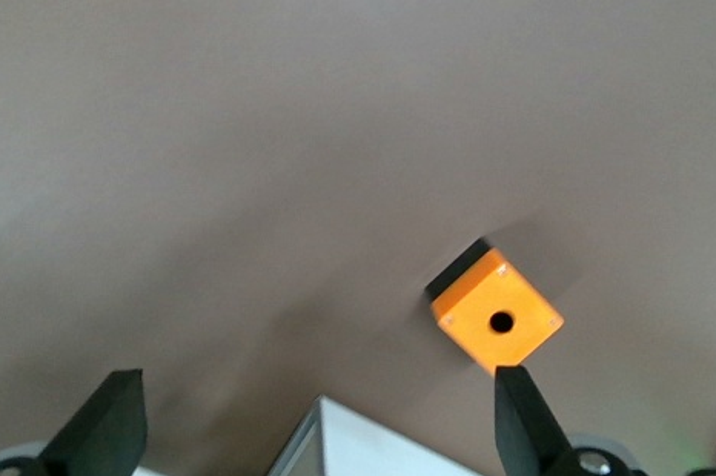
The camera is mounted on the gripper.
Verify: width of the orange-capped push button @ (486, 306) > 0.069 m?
yes

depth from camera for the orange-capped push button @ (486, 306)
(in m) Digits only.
0.473

